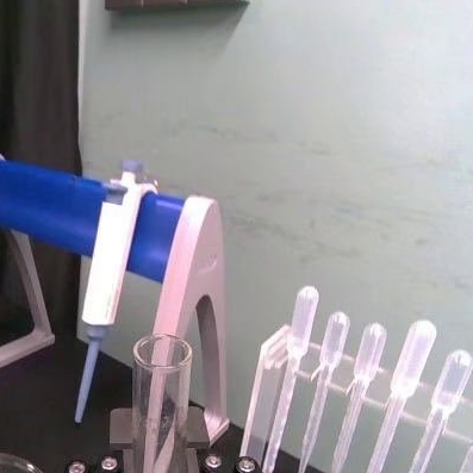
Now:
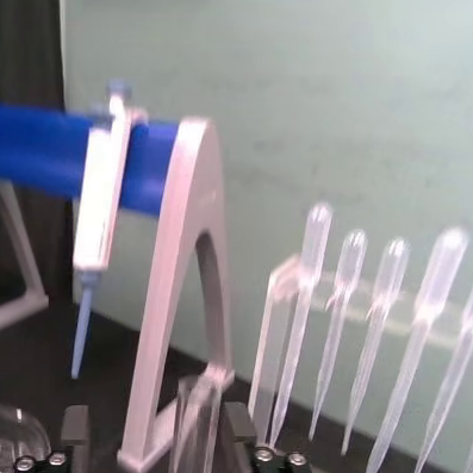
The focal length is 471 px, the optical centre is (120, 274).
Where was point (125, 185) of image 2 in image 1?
[133, 251]
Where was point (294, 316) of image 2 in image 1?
[283, 381]
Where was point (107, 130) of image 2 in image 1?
[119, 202]
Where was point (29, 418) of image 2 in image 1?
[35, 468]
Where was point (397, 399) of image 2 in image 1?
[375, 466]
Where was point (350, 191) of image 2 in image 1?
[347, 246]
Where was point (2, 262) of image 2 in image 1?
[11, 292]
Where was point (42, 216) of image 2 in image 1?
[51, 249]
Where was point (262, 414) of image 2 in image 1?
hidden
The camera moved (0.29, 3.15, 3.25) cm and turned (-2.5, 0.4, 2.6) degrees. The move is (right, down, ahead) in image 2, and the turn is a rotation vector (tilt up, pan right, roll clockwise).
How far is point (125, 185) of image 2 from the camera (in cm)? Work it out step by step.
Match in image 1: (133, 251)
Lens distortion: small
Corrected for the turn = (133, 251) rotated by (2.5, -0.4, -2.6) degrees = (128, 230)
Disparity in y = 230 - 185 = 45 px
Pixels from centre = 230 - 274 = -44 px
Depth = (focal length * move down - pixels from centre * move ahead) / disparity = (471 * 3.15 - (-44) * 3.25) / 45 = (1483.65 - (-143)) / 45 = 1626.65 / 45 = 36.1 cm
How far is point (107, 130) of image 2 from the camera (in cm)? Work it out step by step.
Match in image 1: (119, 202)
Lens distortion: small
Corrected for the turn = (119, 202) rotated by (2.5, -0.4, -2.6) degrees = (112, 181)
Disparity in y = 181 - 130 = 51 px
Pixels from centre = 181 - 274 = -93 px
Depth = (focal length * move down - pixels from centre * move ahead) / disparity = (471 * 3.15 - (-93) * 3.25) / 51 = (1483.65 - (-302.25)) / 51 = 1785.9 / 51 = 35.0 cm
